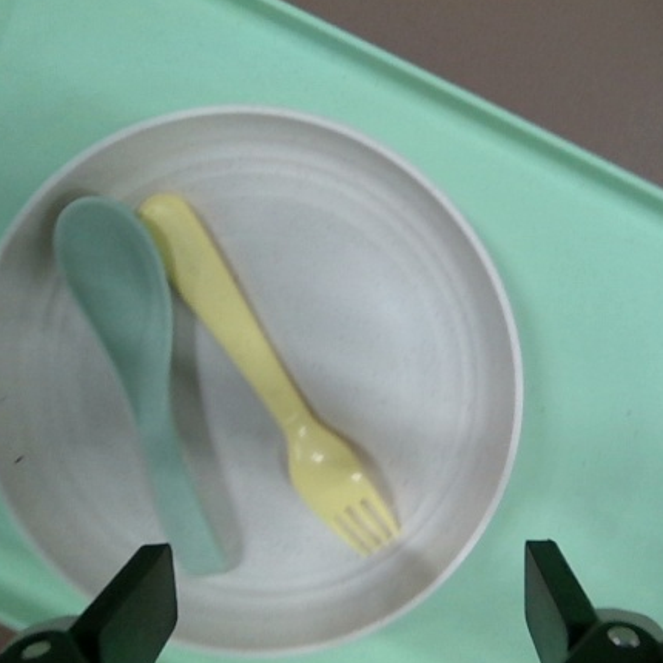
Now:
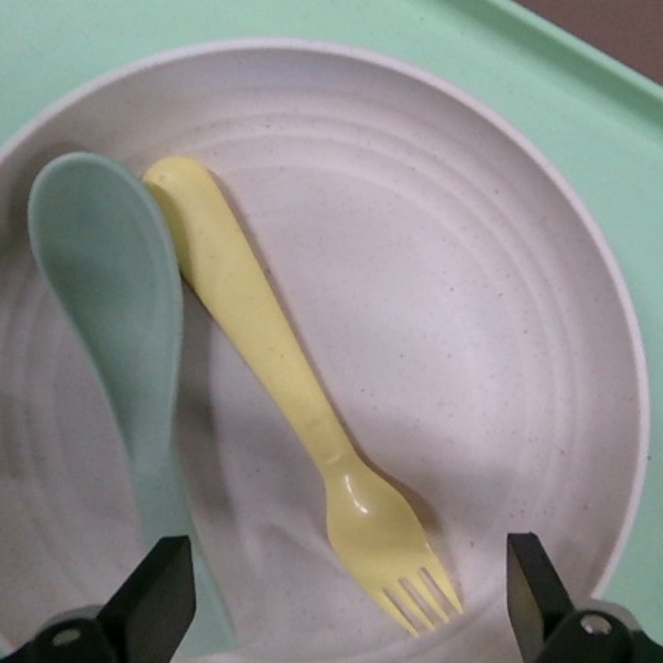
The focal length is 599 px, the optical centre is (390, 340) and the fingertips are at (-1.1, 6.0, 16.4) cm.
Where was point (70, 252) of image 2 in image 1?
[87, 274]
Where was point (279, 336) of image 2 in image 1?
[247, 327]
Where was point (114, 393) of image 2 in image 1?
[125, 382]
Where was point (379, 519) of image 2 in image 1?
[330, 464]
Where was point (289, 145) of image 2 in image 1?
[246, 180]
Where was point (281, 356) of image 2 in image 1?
[248, 342]
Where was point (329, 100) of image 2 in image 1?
[274, 146]
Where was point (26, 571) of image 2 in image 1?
[65, 514]
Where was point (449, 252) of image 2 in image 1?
[374, 255]
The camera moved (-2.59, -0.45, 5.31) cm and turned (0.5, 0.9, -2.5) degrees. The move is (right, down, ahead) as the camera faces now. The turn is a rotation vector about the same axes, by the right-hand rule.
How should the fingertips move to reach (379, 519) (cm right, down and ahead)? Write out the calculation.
Match in image 1: (330, 464)
Lens distortion: small
Without the rotation = (330, 464) rotated by (-0.5, -0.9, 2.5) degrees = (315, 467)
Shift in x = 315 - 379 = -64 px
Pixels from centre = 315 - 390 = -75 px
Depth = (focal length × move right - pixels from centre × move ahead) / shift = (599 × (-2.59) - (-75) × 5.31) / (-64) = (-1551.41 - (-398.25)) / (-64) = -1153.16 / (-64) = 18.0 cm
Right of the camera = (x - centre x) × depth / focal length = (379 - 390) × 18.0 / 599 = -0.3 cm
Down from the camera = (y - centre y) × depth / focal length = (519 - 340) × 18.0 / 599 = 5.4 cm
From the fingertips = (right, down, depth) - fingertips = (-0.3, 5.4, 18.0) - (-1.1, 6.0, 16.4) = (0.8, -0.6, 1.6) cm
Between the fingers? no
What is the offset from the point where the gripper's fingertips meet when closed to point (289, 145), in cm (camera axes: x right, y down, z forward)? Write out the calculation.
Match in image 1: (246, 180)
Lens distortion: small
Without the rotation = (246, 180) rotated by (-0.5, -0.9, 2.5) degrees = (243, 179)
Shift in x = 243 - 289 = -46 px
Pixels from centre = 243 - 390 = -147 px
Depth = (focal length × move right - pixels from centre × move ahead) / shift = (599 × (-2.59) - (-147) × 5.31) / (-46) = (-1551.41 - (-780.57)) / (-46) = -770.84 / (-46) = 16.8 cm
Right of the camera = (x - centre x) × depth / focal length = (289 - 390) × 16.8 / 599 = -2.8 cm
Down from the camera = (y - centre y) × depth / focal length = (145 - 340) × 16.8 / 599 = -5.5 cm
From the fingertips = (right, down, depth) - fingertips = (-2.8, -5.5, 16.8) - (-1.1, 6.0, 16.4) = (-1.7, -11.5, 0.4) cm
Between the fingers? no
